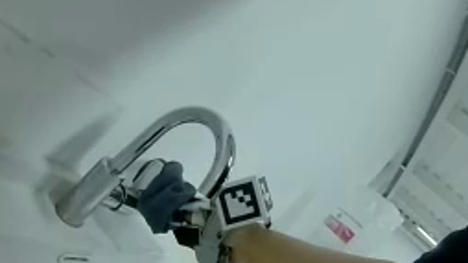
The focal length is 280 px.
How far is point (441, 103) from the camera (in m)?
2.30
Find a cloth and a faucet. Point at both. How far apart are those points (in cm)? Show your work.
Cloth: at (163, 192), depth ≈ 43.4 cm
Faucet: at (192, 114), depth ≈ 35.8 cm
Offset across the image ≈ 12.8 cm
Depth offset = 43.4 - 35.8 = 7.6 cm
Total distance = sqrt(offset across the image^2 + depth offset^2) = sqrt(12.8^2 + 7.6^2) = 14.9 cm
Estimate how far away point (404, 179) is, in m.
4.52
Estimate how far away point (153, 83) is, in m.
0.42
